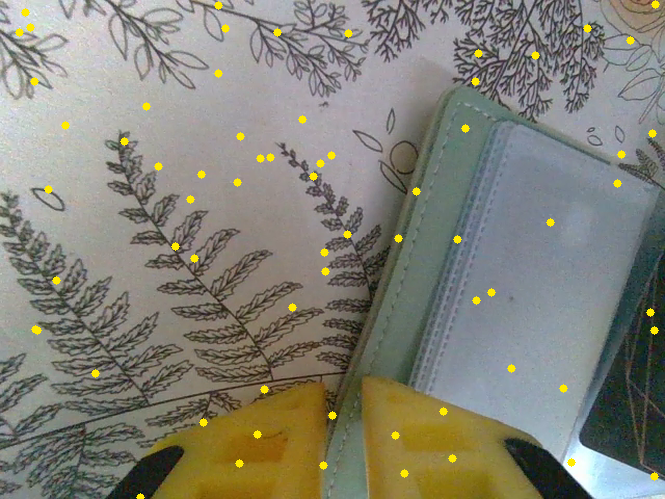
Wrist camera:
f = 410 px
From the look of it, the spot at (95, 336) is 0.073 m from the camera.
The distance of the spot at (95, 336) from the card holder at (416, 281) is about 0.065 m.
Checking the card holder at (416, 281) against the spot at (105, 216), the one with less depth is the spot at (105, 216).
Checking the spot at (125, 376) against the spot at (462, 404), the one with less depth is the spot at (125, 376).
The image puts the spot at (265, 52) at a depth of 0.075 m.
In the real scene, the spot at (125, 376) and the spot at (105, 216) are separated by 0.031 m, point to point.
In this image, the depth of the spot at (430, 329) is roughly 0.094 m.
